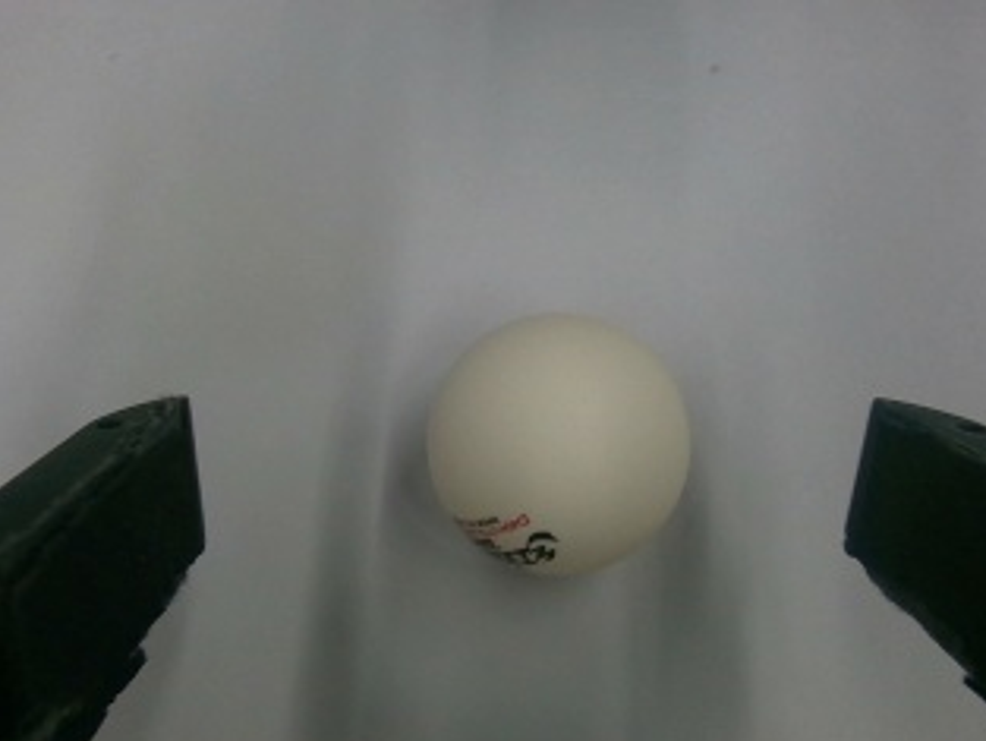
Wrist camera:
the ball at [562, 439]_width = 3.7 cm
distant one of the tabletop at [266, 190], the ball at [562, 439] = the tabletop
